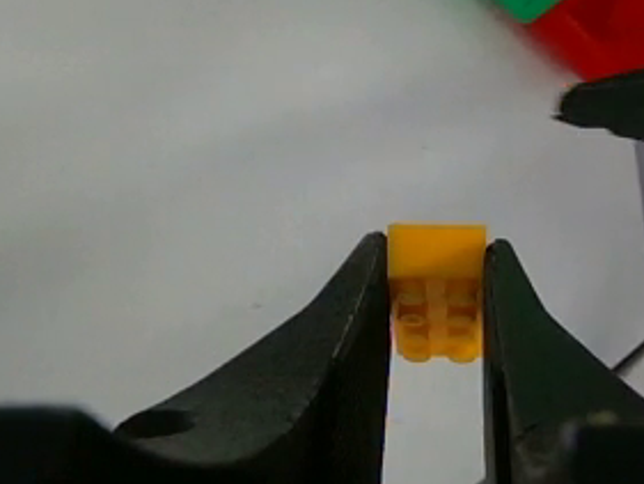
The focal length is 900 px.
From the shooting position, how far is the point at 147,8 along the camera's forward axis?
458mm

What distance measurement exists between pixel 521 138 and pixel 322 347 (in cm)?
59.7

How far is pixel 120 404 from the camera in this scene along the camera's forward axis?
0.466 meters

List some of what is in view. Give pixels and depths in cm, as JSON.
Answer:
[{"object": "small orange plastic lego brick", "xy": [436, 290], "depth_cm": 14.0}]

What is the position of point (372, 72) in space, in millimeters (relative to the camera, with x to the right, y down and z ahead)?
(32, -107, 563)

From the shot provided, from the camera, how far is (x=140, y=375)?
472 mm

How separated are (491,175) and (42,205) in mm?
331

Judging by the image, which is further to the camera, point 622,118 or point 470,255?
point 622,118

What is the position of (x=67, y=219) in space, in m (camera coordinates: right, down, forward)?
(-0.115, -0.012, 0.440)

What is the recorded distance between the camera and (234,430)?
0.074 meters

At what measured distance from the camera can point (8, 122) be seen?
0.418 m

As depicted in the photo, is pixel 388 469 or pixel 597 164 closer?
pixel 388 469

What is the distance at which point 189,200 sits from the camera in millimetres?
481

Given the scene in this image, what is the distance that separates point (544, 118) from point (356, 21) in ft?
0.694

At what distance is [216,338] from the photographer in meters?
0.500

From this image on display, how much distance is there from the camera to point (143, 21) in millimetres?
457

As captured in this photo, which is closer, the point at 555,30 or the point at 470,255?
the point at 470,255
